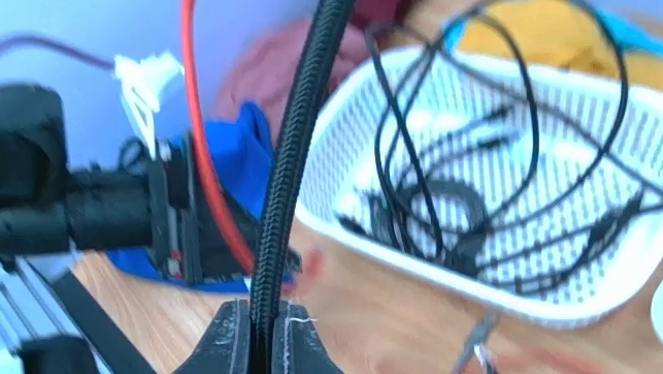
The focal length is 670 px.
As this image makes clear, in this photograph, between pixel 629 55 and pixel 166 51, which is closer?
pixel 629 55

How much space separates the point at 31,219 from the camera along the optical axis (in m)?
0.42

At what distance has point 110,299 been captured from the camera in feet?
2.56

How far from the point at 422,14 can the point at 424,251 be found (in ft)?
1.36

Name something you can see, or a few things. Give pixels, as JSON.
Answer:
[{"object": "black braided cable", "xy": [304, 88]}]

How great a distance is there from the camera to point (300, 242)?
0.76 metres

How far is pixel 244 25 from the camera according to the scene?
944 millimetres

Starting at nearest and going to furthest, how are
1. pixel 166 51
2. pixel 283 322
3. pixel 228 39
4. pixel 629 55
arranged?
1. pixel 283 322
2. pixel 629 55
3. pixel 166 51
4. pixel 228 39

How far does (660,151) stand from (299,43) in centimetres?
46.0

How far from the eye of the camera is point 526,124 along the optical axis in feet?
2.42

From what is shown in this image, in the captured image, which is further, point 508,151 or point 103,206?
point 508,151

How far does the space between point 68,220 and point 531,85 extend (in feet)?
1.57

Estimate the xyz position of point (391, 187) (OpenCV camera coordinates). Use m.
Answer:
(0.061, 0.002, 0.719)

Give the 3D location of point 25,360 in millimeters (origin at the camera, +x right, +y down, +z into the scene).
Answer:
(-268, 151, 547)

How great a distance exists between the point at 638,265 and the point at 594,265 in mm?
91

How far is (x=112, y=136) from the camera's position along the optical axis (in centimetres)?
87.0

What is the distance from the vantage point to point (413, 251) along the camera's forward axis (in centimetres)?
69.2

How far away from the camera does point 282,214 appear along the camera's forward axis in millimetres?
125
